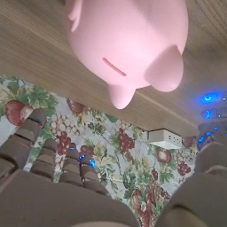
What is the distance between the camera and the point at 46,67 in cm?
42.1

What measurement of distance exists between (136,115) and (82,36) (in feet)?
1.57

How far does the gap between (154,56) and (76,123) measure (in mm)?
391

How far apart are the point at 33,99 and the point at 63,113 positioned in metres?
0.08

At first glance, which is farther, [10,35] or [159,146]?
[159,146]

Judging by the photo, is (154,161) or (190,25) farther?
(154,161)

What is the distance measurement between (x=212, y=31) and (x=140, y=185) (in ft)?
1.65

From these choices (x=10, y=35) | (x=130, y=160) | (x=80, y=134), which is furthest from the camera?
(x=130, y=160)

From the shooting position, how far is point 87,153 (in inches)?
21.67

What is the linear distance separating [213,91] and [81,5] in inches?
15.79

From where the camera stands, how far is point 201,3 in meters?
0.28

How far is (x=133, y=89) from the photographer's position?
0.24 meters

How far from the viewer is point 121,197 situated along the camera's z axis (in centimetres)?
60.0

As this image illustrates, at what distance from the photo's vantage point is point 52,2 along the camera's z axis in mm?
281

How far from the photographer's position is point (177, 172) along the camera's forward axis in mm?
868

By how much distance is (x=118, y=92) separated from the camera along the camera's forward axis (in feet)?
0.78

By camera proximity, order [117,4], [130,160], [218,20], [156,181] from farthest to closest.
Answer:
[156,181] > [130,160] > [218,20] > [117,4]

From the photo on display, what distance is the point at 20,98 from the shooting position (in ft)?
1.50

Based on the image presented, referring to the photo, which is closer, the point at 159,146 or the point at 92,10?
the point at 92,10

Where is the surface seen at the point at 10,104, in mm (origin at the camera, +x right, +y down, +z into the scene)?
(-232, -18, 439)

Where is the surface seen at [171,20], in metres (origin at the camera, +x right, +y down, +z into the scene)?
(0.052, -0.077, 0.194)

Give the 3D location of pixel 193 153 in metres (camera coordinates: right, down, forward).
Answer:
(0.368, 0.179, 0.939)

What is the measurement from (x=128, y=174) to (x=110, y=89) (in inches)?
18.18
